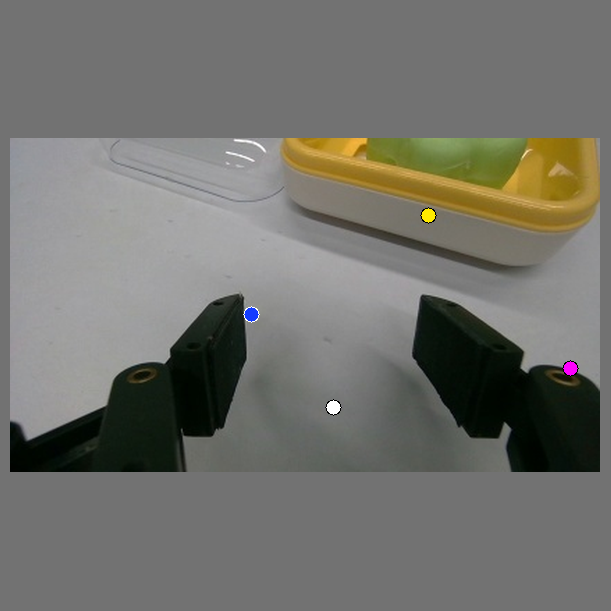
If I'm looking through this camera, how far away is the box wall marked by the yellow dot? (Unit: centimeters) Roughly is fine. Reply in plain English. Measured from the camera, the box wall marked by the yellow dot is 12 centimeters away.
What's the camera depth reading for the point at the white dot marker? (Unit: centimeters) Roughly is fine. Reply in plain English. The distance from the camera to the point at the white dot marker is 11 centimeters.
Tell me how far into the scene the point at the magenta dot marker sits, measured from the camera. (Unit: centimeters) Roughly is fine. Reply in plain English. The point at the magenta dot marker sits 11 centimeters from the camera.
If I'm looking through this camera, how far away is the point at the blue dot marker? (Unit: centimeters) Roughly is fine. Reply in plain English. The camera sees the point at the blue dot marker at a depth of 13 centimeters.
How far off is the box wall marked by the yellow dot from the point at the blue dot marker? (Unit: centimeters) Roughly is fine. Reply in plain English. Measured in 3D, the distance from the point at the blue dot marker to the box wall marked by the yellow dot is 8 centimeters.
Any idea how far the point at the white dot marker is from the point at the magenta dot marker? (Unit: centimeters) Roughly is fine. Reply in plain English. The direct distance between the point at the white dot marker and the point at the magenta dot marker works out to 9 centimeters.
